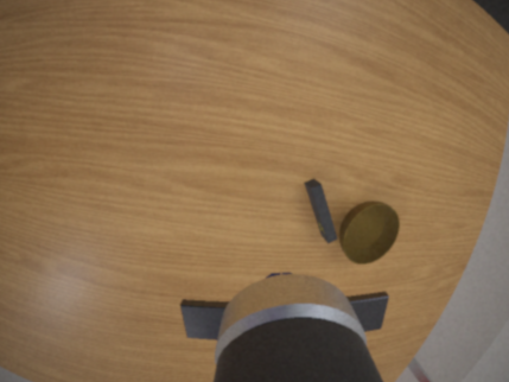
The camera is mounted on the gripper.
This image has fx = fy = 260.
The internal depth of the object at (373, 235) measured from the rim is 2.0cm.
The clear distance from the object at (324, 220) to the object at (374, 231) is 0.5cm.
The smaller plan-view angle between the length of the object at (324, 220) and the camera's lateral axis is 69 degrees.
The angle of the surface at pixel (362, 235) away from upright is 90 degrees.
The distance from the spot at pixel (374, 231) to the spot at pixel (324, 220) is 8.0cm.
